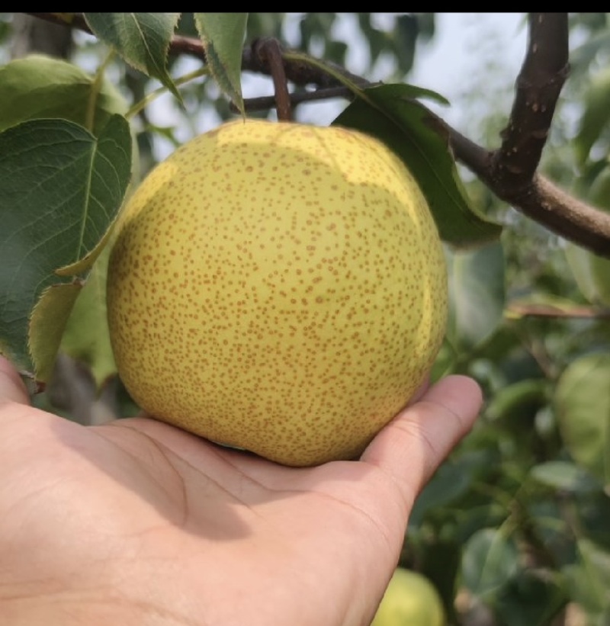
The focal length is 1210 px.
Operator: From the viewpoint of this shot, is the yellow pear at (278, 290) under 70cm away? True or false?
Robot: True.
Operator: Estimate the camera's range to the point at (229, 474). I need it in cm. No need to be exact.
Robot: Maybe 40cm.
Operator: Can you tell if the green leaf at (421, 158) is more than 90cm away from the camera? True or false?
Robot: False.
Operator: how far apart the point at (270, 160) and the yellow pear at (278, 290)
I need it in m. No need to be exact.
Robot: About 0.04m apart.
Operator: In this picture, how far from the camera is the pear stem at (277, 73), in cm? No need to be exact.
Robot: I'd estimate 37cm.
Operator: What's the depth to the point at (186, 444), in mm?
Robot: Depth: 395mm.
